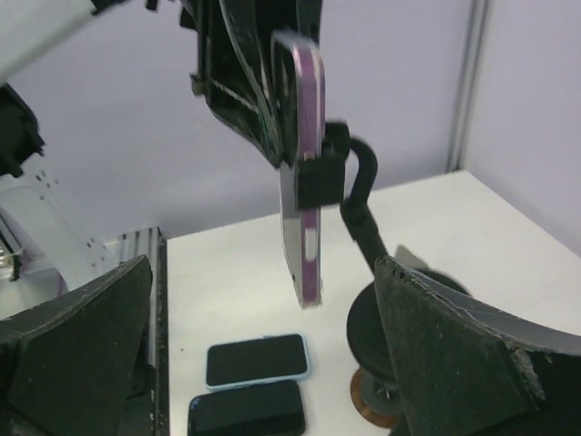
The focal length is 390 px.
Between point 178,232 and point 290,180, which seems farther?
point 178,232

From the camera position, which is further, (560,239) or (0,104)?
(560,239)

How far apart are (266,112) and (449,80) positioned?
754mm

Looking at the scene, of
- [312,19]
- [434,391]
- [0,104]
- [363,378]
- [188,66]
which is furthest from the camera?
[188,66]

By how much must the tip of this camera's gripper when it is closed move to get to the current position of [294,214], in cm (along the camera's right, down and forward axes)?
(1.3, -1.9, 6.7)

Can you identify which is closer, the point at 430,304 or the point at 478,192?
the point at 430,304

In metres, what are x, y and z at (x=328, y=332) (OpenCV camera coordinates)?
(0.057, 0.177, 0.609)

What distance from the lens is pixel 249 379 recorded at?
542mm

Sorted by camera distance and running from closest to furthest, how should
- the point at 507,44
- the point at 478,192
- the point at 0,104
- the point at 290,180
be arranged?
the point at 290,180, the point at 0,104, the point at 507,44, the point at 478,192

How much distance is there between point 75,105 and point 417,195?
710mm

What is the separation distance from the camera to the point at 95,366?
9.6 cm

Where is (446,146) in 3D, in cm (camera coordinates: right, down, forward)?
(37.0, -17.0, 96.0)

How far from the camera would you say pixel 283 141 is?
0.735 feet

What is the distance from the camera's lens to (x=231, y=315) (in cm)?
65.1

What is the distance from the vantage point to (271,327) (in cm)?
62.6

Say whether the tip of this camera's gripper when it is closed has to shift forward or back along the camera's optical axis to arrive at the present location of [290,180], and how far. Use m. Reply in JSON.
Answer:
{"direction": "forward", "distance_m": 0.068}

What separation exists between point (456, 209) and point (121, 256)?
2.305 feet

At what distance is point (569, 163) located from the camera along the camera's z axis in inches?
26.94

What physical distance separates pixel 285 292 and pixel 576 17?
0.617 meters

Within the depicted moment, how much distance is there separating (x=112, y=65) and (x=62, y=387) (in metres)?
0.709

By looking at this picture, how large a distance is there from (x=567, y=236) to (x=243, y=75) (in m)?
0.709

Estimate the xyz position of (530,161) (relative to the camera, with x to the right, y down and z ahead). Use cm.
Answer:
(44.9, -10.6, 76.1)

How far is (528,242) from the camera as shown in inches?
28.76

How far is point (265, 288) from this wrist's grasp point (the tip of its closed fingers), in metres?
0.557

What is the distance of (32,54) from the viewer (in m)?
0.329

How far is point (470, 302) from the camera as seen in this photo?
10.0 cm

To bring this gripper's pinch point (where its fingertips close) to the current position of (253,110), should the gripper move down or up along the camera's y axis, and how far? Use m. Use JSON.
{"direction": "up", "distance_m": 0.086}
